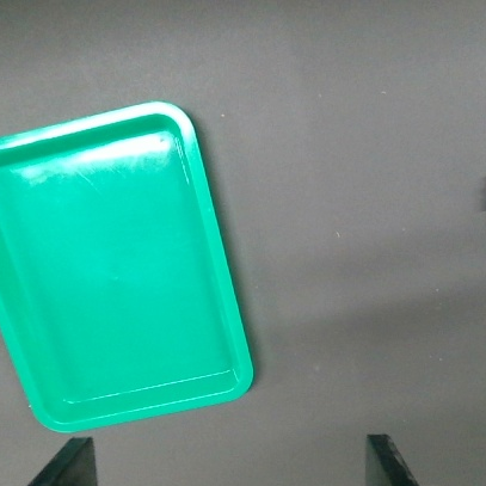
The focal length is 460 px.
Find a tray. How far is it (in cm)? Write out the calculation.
Pixel: (86, 215)
Edge pixels: (62, 125), (134, 419)
Apparent size = √((134 − 62)² + (419 − 125)²) = 303 px
Actual size ≈ 33.0 cm
Depth = focal length × actual size ÷ apparent size = 460 × 33.0 ÷ 303 = 50.1 cm
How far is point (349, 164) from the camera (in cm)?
49.2
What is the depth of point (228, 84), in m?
0.472
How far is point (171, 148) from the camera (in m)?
0.487
